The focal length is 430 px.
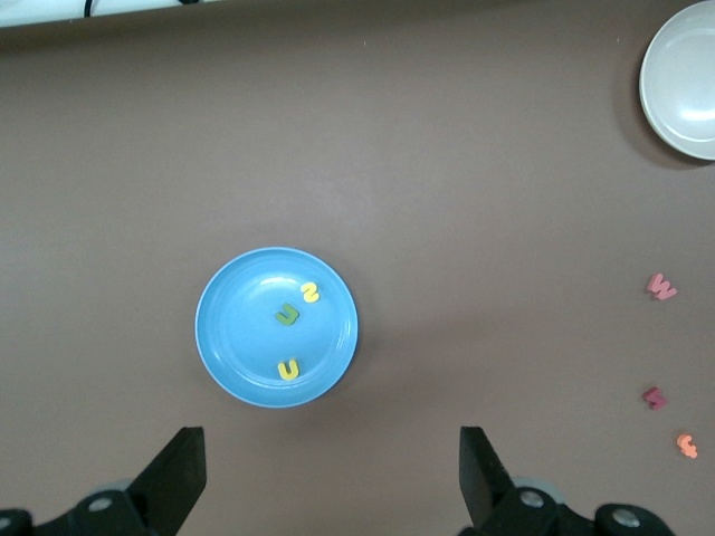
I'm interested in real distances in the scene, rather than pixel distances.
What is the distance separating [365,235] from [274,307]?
147 mm

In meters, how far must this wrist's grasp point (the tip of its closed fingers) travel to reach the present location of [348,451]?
0.431

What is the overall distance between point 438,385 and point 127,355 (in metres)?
0.399

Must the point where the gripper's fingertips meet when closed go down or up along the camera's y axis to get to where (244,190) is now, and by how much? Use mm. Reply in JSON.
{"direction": "up", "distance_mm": 166}

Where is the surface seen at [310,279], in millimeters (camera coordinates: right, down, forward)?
(-64, 8, 544)

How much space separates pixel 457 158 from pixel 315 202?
190 mm

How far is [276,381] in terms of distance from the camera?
544 mm

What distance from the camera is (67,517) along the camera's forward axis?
10.1 cm

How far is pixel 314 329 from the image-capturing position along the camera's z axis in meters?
0.547

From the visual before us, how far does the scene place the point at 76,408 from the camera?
1.786ft

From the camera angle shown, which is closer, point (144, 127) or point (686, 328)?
point (144, 127)

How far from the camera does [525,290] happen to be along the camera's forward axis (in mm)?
563

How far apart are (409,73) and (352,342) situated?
0.346 m

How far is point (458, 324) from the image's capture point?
561 millimetres

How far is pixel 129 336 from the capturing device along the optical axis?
544mm

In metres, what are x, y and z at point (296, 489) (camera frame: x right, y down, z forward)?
(-0.084, 0.281, 0.559)

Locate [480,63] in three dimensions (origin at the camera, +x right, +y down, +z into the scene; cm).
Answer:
(15.3, -26.8, 54.9)

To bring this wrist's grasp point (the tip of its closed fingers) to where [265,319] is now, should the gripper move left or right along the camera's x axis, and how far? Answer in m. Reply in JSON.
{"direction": "left", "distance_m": 0.110}

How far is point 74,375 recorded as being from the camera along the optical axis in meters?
0.543

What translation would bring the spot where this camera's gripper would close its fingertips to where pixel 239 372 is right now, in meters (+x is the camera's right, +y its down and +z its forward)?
(-0.141, 0.062, 0.375)

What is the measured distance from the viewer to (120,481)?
0.548 m

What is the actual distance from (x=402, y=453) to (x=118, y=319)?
0.402 metres

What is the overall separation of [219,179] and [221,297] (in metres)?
0.149
